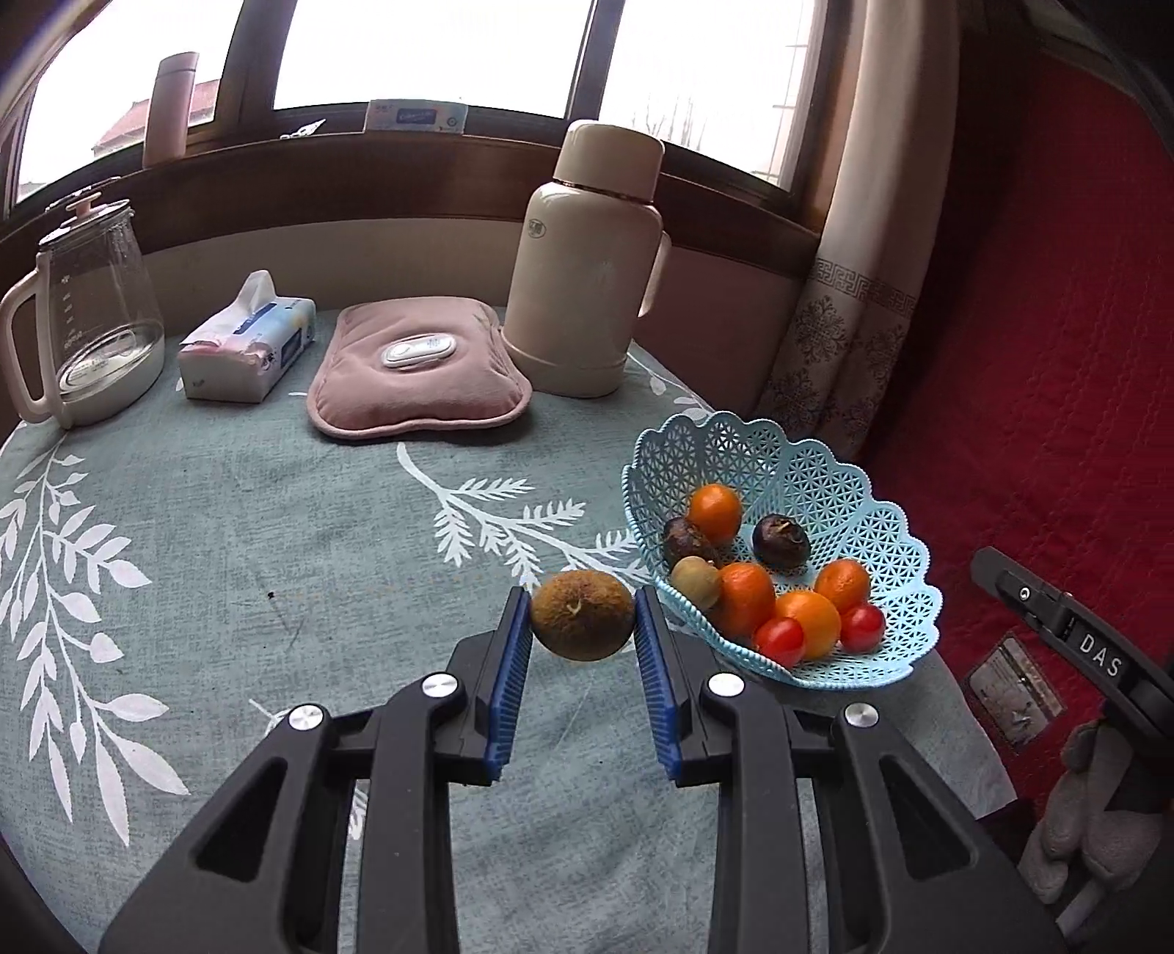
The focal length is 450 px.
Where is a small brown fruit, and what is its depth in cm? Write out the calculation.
Location: (580, 614)
Opposite edges: (530, 615), (634, 615)
Size in the image = 634 - 530 = 104 px
Real size: about 2.6 cm
Depth = focal length * real size / size in the image = 450 * 2.6 / 104 = 11.2 cm
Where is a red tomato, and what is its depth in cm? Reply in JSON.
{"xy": [780, 637], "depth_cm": 19.2}
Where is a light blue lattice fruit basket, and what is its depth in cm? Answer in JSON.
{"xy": [776, 475], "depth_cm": 31.9}
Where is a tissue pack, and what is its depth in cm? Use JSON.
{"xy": [234, 359], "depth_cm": 26.7}
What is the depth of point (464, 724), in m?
0.07
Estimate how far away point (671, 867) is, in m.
0.13
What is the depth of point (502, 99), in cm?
50.7
